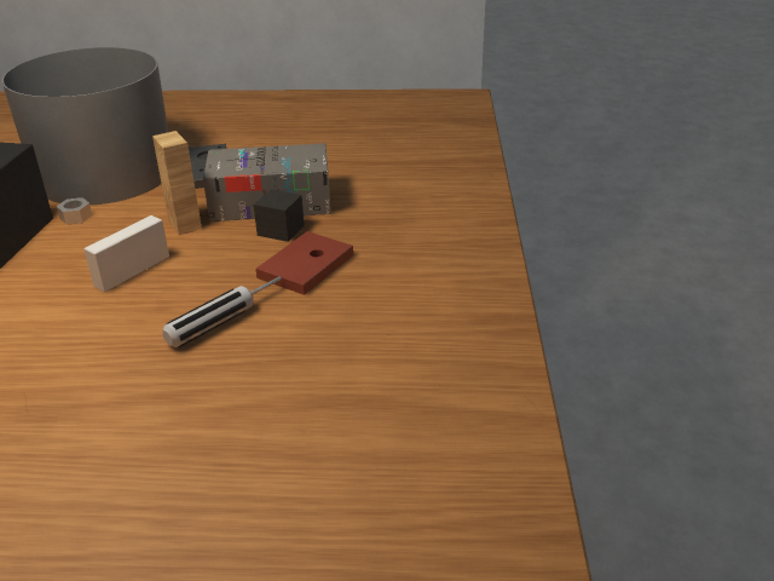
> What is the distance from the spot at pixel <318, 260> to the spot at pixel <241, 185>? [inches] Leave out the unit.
4.7
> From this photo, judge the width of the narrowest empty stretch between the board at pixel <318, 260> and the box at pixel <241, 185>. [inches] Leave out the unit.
1.8
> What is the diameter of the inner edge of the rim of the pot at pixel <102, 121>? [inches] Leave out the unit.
5.5
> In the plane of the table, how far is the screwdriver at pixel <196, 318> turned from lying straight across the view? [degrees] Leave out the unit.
47
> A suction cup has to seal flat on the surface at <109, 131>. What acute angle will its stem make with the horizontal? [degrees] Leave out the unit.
1
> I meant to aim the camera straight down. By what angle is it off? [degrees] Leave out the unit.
56
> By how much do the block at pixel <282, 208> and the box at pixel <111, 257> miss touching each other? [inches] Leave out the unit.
3.1
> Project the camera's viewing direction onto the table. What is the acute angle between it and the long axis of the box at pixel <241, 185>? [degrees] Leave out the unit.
85
